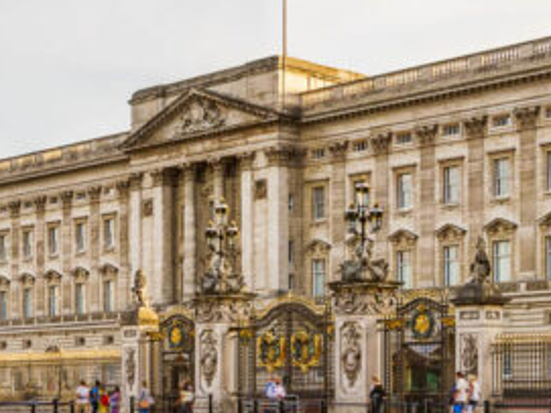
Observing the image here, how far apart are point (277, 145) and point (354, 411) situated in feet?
139

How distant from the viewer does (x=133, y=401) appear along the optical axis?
4479 centimetres

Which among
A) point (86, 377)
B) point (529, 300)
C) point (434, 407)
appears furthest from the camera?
point (529, 300)

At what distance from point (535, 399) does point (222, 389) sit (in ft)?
27.1

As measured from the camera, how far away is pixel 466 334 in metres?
35.1

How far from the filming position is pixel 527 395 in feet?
128

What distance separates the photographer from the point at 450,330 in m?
36.1

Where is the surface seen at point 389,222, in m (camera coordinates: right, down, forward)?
(5.53, 0.79, 74.63)

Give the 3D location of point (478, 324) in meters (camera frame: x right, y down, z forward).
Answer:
(4.60, 2.68, 34.85)

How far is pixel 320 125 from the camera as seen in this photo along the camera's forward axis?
78.3m

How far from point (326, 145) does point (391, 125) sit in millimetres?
4534

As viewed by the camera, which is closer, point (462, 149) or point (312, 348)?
point (312, 348)

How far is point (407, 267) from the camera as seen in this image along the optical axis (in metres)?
73.8

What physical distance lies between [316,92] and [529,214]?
15647 mm

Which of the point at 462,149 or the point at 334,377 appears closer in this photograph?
the point at 334,377

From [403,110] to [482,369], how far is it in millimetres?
40428

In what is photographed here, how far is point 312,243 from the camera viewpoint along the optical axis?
78.6 metres

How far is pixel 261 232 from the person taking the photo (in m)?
78.8

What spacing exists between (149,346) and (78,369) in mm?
11997

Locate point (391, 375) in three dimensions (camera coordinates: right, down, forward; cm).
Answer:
(284, 415, 3767)

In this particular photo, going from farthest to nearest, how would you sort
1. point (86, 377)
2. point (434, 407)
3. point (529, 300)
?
point (529, 300) > point (86, 377) > point (434, 407)

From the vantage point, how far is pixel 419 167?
241 feet

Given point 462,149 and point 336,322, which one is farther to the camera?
point 462,149
